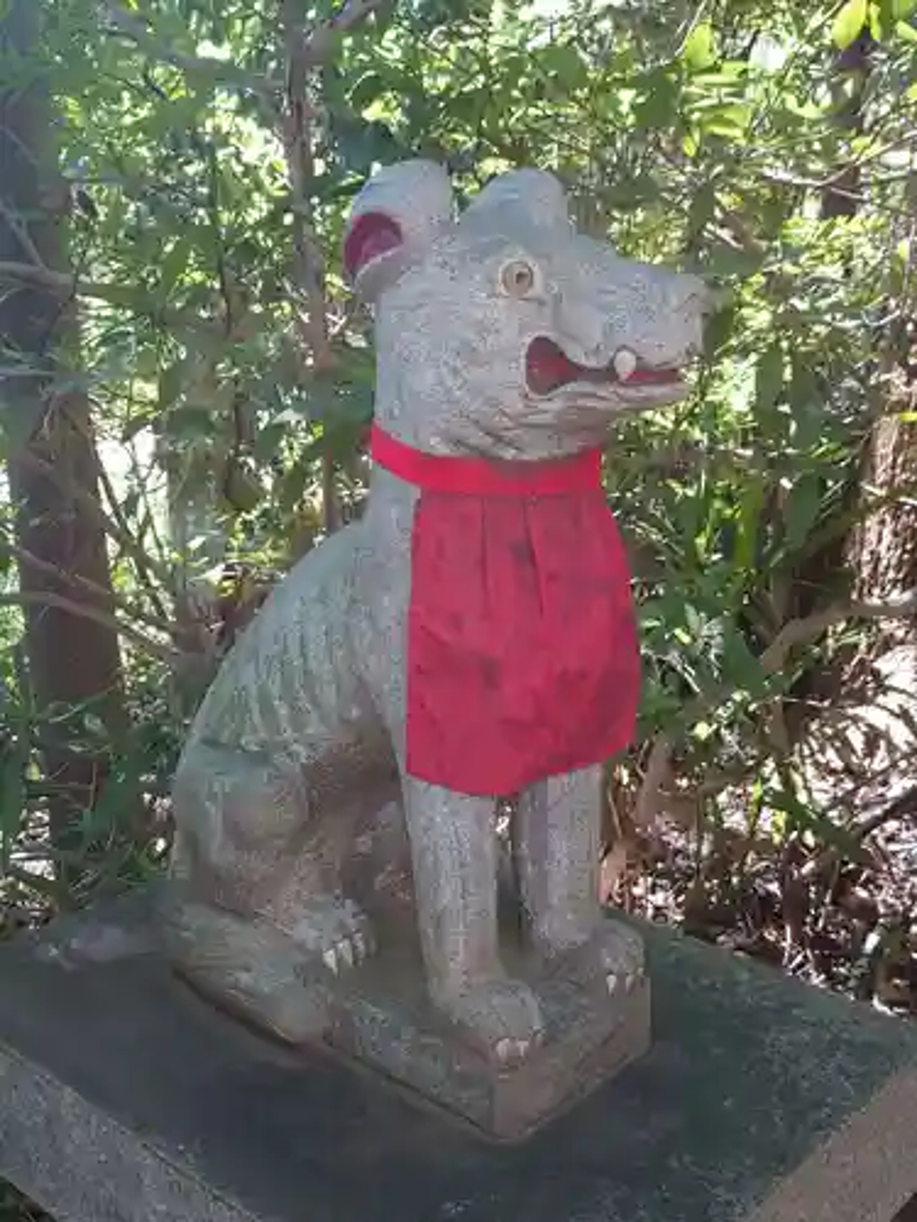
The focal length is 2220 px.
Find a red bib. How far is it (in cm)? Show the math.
Pixel: (514, 621)
Opposite edges: (500, 465), (524, 788)
Apparent span = √((524 − 500)² + (788 − 465)²) = 324 px
Real span ≈ 25.0 cm
Distance = focal length × real span / apparent span = 2220 × 25.0 / 324 = 171.3 cm
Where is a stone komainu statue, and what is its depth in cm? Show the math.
Pixel: (443, 631)
Opposite edges: (311, 1035), (553, 184)
Apparent span = √((553 − 311)² + (1035 − 184)²) = 885 px
Real span ≈ 69.2 cm
Distance = focal length × real span / apparent span = 2220 × 69.2 / 885 = 173.6 cm
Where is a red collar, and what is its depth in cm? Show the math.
Pixel: (485, 470)
Opposite edges: (372, 458), (600, 482)
Apparent span = √((600 − 372)² + (482 − 458)²) = 229 px
Real span ≈ 17.7 cm
Distance = focal length × real span / apparent span = 2220 × 17.7 / 229 = 171.6 cm
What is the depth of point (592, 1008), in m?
1.823
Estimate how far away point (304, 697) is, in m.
1.832
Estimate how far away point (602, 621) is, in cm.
175.3
